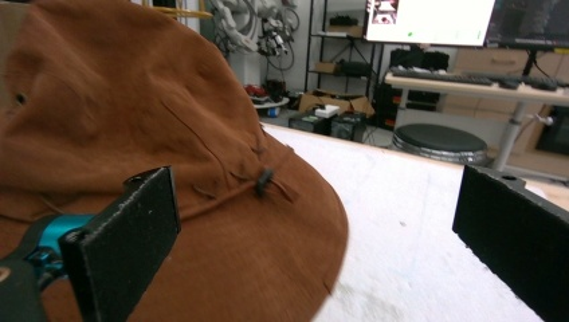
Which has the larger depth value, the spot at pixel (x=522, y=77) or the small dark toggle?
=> the spot at pixel (x=522, y=77)
